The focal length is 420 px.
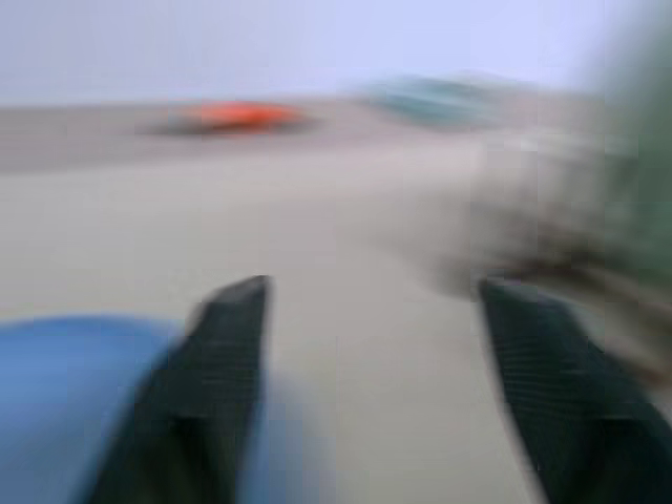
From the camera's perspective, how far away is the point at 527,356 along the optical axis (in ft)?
0.254

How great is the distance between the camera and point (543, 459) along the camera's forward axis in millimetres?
72

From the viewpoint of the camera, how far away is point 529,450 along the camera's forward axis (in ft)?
0.252

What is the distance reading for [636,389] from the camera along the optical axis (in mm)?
62

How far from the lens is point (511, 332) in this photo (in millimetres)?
85

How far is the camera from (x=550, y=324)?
73mm
